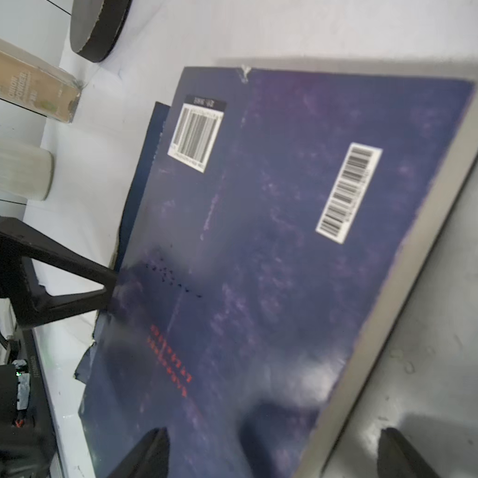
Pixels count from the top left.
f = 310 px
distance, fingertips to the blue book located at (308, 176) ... 8 cm.
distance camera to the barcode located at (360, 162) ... 8 cm.
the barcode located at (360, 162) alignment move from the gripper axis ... 2 cm to the right, 7 cm up.
